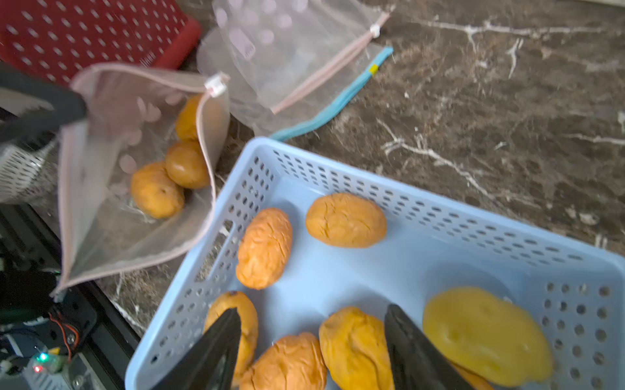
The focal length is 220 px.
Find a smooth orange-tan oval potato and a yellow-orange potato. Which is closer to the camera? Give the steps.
Smooth orange-tan oval potato: pixel (268, 239), depth ≈ 24.0 cm
Yellow-orange potato: pixel (157, 194), depth ≈ 28.5 cm
Depths: 24.0 < 28.5
Closer: smooth orange-tan oval potato
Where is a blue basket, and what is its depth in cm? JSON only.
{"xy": [448, 245], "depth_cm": 25.1}
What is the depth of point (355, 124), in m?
0.327
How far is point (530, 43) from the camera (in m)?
0.318
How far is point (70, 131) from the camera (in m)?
0.153
